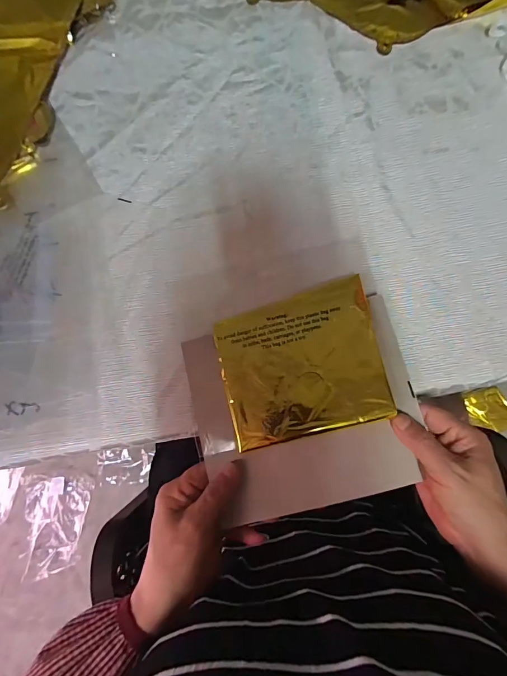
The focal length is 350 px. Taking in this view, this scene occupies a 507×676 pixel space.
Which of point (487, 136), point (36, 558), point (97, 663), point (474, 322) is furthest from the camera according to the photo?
point (36, 558)

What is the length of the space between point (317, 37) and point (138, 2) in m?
0.202

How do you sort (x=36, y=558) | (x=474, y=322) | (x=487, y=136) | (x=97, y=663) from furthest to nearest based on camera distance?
(x=36, y=558) → (x=487, y=136) → (x=474, y=322) → (x=97, y=663)

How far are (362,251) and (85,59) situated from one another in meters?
0.365

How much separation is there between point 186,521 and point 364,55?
492mm

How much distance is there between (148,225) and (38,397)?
0.196m

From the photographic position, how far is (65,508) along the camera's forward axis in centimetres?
100.3

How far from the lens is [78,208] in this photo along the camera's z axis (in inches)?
14.27

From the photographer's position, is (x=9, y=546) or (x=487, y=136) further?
(x=9, y=546)

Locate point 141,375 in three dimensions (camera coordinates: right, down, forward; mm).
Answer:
(-105, 35, 326)

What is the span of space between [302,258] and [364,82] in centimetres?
21.1

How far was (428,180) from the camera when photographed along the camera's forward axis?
359mm

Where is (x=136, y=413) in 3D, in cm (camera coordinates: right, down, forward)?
(-10.7, 6.9, 31.8)

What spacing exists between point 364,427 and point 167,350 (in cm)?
19.3

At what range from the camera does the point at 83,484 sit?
1029 mm

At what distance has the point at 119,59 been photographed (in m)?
0.383

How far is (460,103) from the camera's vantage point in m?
0.371

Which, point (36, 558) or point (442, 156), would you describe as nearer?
point (442, 156)

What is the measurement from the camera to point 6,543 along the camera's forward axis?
1.027m

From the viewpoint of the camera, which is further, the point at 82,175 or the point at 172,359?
the point at 82,175

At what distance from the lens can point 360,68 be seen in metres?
0.375

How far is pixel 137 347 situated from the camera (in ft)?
1.087

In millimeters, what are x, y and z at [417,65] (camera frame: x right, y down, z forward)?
(177, -295, 377)
